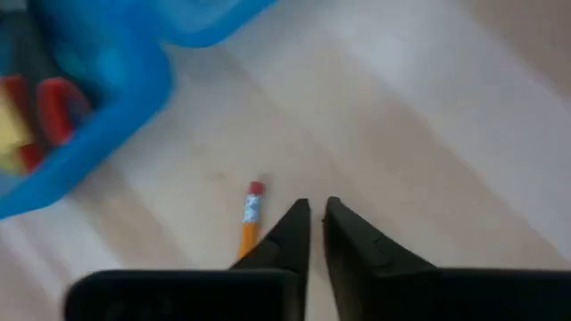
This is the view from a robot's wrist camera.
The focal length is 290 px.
How far off is the point at (37, 206) from whoever took this picture? Tell me briefly. The range from the camera to the point at (37, 206) is 0.16 meters.
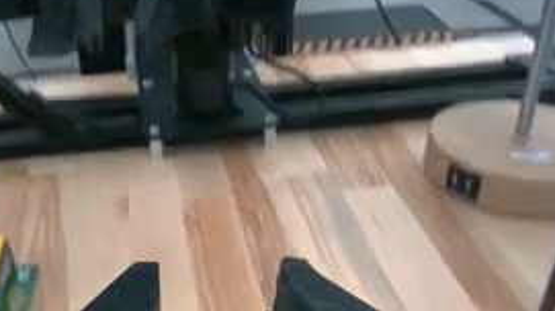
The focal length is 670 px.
How far off is the point at (193, 5) from whoever took this picture? Tell me briefly. The range from the camera to the point at (193, 5) is 0.36 meters.
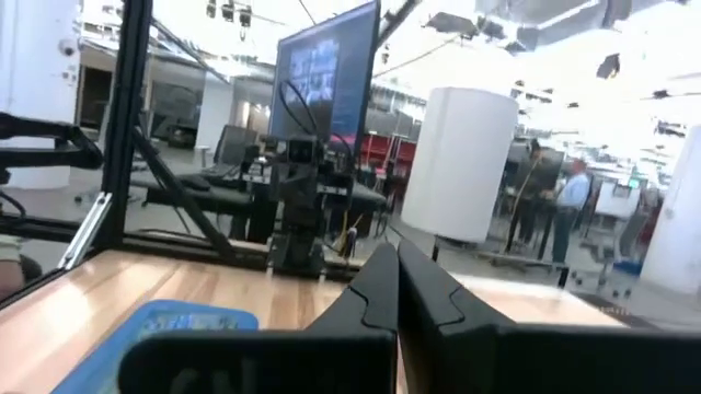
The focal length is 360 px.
How far off is the point at (461, 65) from whoever took this picture? Tell me briefly. The range from the camera to the point at (461, 65) is 4.40 meters.
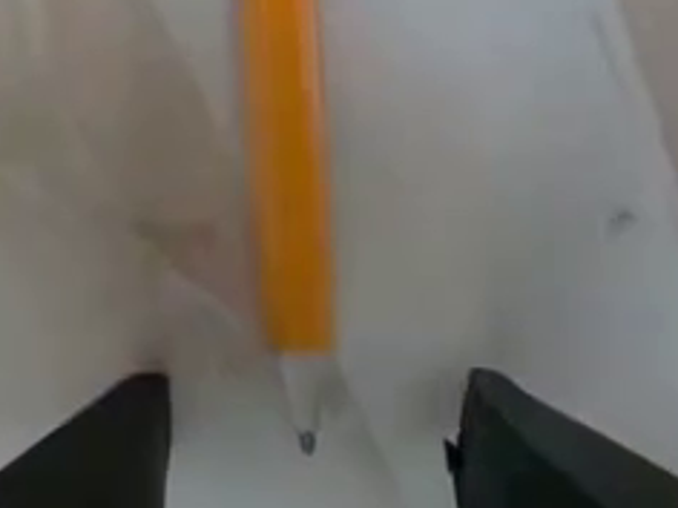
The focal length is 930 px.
How far off is the point at (449, 457) from whoever took this picture? Tell me briefly. The range from the camera to the point at (449, 457) is 0.11 meters.
